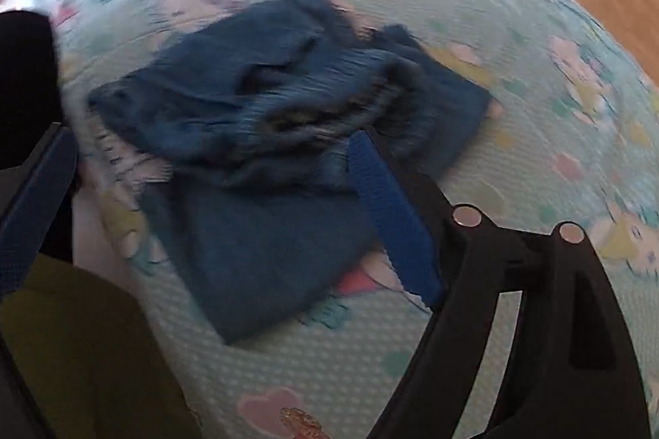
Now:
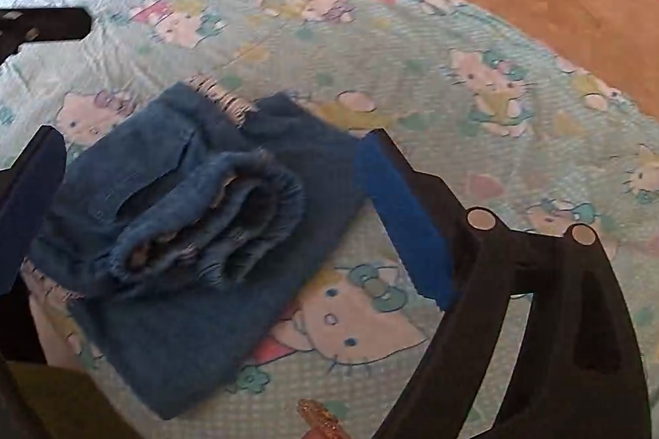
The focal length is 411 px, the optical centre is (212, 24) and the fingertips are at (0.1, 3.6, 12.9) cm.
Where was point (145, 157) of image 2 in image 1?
[263, 47]
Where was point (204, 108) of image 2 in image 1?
[331, 14]
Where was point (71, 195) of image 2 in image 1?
[177, 70]
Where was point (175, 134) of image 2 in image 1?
[300, 29]
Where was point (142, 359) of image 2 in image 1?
[219, 265]
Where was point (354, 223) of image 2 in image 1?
[459, 162]
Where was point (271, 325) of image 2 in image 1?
[362, 254]
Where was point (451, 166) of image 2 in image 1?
[541, 139]
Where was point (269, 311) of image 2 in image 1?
[366, 236]
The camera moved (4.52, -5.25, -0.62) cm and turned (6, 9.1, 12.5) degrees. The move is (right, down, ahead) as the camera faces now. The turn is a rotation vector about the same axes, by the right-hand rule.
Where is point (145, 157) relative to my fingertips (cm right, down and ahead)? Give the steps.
Match in image 1: (263, 47)
Lens distortion: too large to triangulate
Depth by eye ≈ 29.1 cm
Right of the camera ≈ -5.0 cm
Down from the camera ≈ 9.8 cm
From the fingertips = (right, down, depth) − fingertips = (-5.0, 9.8, 29.1) − (0.1, 3.6, 12.9) = (-5.1, 6.2, 16.2) cm
Would the fingertips close on that exact spot? no
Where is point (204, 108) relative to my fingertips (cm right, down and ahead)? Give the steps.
Match in image 1: (331, 14)
Lens distortion: small
Without the rotation = (331, 14) rotated by (-6, -9.1, -12.5) degrees = (263, 39)
Disparity in y = 39 − 108 = -69 px
Pixels from centre = 39 − 24 = 15 px
Depth = (focal length × move down − pixels from centre × move ahead) ÷ disparity = (411 × (-5.25) − 15 × (-0.62)) ÷ (-69) = (-2157.75 − (-9.3)) ÷ (-69) = -2148.45 ÷ (-69) = 31.1 cm
Right of the camera = (x − centre x) × depth ÷ focal length = (204 − 212) × 31.1 ÷ 411 = -0.6 cm
Down from the camera = (y − centre y) × depth ÷ focal length = (108 − 24) × 31.1 ÷ 411 = 6.4 cm
From the fingertips = (right, down, depth) − fingertips = (-0.6, 6.4, 31.1) − (0.1, 3.6, 12.9) = (-0.7, 2.8, 18.2) cm
Would the fingertips close on that exact spot? no
